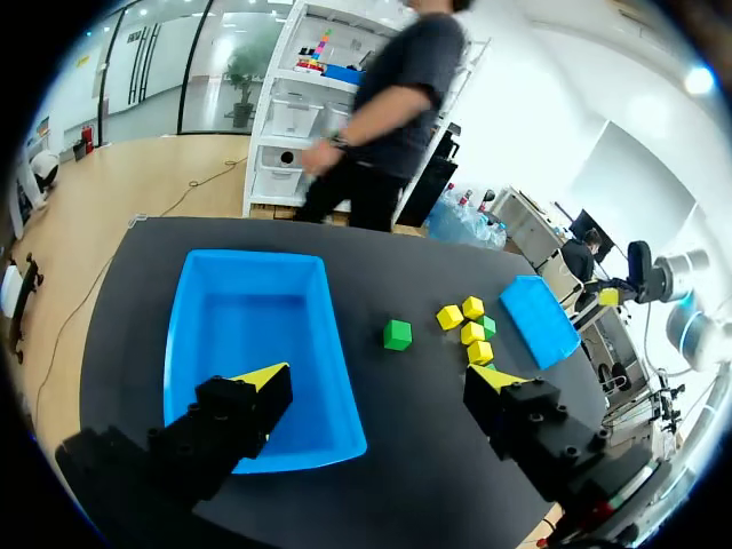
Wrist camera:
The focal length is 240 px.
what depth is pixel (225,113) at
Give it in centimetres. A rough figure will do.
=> Roughly 178 cm.
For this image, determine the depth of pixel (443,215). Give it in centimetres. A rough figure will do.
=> Close to 193 cm.
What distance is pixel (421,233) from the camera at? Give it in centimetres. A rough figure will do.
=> It's roughly 204 cm from the lens.
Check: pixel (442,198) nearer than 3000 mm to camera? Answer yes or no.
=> yes
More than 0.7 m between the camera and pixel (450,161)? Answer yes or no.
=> yes
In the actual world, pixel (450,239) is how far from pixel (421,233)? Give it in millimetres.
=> About 268 mm, straight-line.
